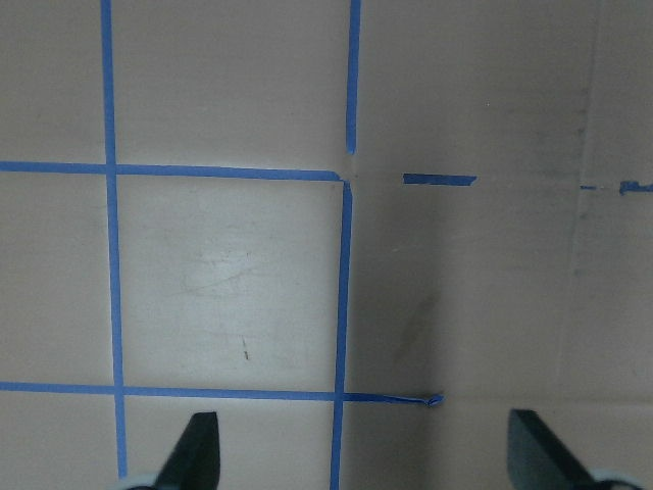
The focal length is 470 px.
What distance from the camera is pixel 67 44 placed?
17.90 inches

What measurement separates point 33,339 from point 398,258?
15.71 inches

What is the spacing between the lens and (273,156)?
47.4 cm

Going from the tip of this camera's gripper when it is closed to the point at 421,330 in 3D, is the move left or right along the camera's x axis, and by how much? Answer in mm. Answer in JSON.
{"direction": "right", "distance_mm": 86}

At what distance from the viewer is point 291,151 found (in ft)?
1.553

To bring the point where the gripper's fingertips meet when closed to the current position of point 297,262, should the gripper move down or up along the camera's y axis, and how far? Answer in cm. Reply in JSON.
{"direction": "up", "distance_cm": 3.9}

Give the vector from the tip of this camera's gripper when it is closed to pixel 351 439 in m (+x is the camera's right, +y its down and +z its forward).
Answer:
(0.011, 0.159, 0.365)

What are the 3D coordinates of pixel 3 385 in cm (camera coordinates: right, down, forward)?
(-35.7, 15.4, 51.2)

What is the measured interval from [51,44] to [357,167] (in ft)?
1.050

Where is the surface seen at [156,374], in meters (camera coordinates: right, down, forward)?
(-0.189, 0.141, 0.511)

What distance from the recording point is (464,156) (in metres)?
0.476

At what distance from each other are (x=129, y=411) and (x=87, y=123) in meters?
0.309

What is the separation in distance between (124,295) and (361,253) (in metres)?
0.253

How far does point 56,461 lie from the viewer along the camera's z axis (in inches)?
20.78

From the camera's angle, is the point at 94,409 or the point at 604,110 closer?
the point at 604,110

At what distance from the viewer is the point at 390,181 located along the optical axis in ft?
1.572

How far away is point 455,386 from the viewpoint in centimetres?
51.6

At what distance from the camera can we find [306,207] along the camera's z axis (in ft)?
1.584

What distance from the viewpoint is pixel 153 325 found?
502mm

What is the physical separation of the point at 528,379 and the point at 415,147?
0.919ft

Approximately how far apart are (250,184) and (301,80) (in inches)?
4.49

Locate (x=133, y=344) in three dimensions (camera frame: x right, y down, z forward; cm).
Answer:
(-21.2, 10.7, 50.6)

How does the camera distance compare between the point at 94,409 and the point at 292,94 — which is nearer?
the point at 292,94

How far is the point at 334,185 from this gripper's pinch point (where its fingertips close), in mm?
340

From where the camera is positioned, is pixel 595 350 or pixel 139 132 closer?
pixel 139 132
